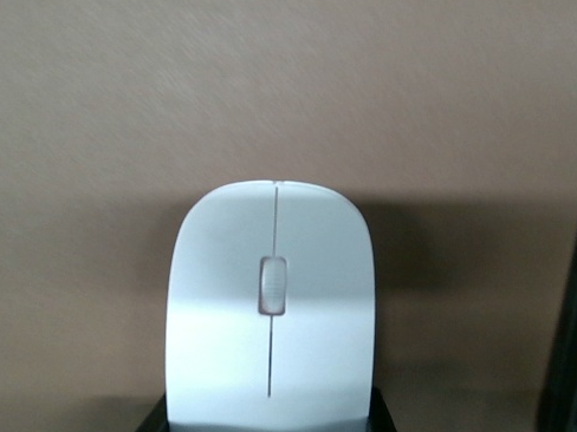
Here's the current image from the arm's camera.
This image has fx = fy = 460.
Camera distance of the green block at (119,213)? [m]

green block not found

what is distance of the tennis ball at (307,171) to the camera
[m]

tennis ball not found

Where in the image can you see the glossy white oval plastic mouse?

(270,340)

